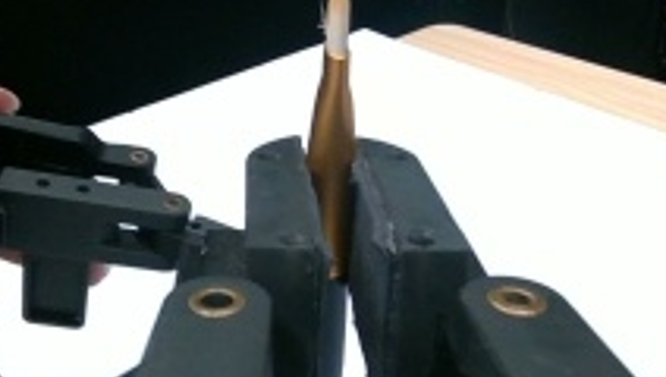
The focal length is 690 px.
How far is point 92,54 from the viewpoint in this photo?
1.237 meters

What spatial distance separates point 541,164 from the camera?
0.428m

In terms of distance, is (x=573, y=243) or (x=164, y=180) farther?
(x=164, y=180)

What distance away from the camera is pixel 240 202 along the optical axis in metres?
0.417

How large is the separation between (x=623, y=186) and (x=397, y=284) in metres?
0.362

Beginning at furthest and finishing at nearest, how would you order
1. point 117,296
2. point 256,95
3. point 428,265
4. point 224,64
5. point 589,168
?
1. point 224,64
2. point 256,95
3. point 589,168
4. point 117,296
5. point 428,265

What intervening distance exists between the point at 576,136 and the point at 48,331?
338 mm

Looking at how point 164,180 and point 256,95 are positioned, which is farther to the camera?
point 256,95

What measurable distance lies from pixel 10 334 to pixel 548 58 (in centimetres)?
48.6

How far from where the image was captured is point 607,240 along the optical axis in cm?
36.2

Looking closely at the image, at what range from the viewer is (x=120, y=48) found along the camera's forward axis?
127.4 centimetres

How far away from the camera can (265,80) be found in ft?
1.877

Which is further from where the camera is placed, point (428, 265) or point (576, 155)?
point (576, 155)

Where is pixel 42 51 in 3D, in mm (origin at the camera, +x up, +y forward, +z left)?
(244, 1164, 519)

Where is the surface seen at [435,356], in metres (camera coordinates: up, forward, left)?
(-0.019, 0.079, -0.011)

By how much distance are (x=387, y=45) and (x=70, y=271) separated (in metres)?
0.474

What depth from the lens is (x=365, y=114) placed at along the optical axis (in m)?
0.506

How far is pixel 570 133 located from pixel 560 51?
1325 millimetres

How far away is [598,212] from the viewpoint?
1.257ft

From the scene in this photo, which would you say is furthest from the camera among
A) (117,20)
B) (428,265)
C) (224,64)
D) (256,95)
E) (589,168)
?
(224,64)

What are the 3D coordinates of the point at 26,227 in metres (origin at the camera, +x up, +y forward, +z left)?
(-0.010, 0.168, 0.078)

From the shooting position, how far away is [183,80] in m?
1.404
